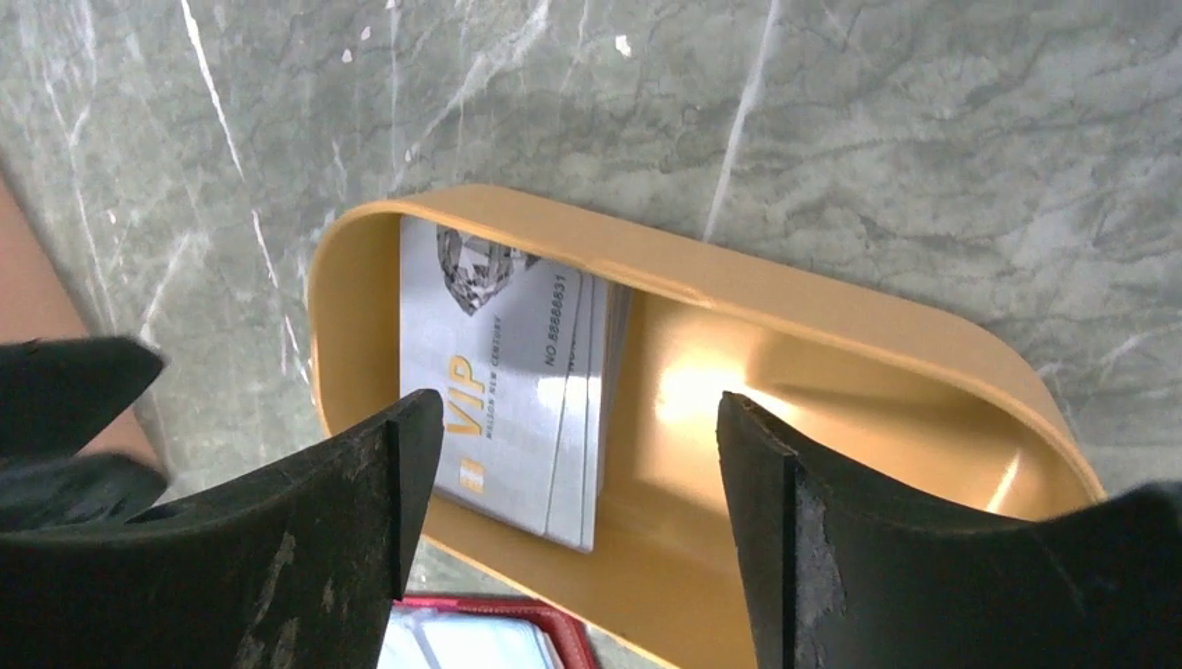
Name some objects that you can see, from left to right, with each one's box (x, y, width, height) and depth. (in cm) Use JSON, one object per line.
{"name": "orange plastic container", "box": [308, 185, 796, 484], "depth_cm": 14.3}
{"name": "red tray", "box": [394, 595, 207, 74], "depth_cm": 23.1}

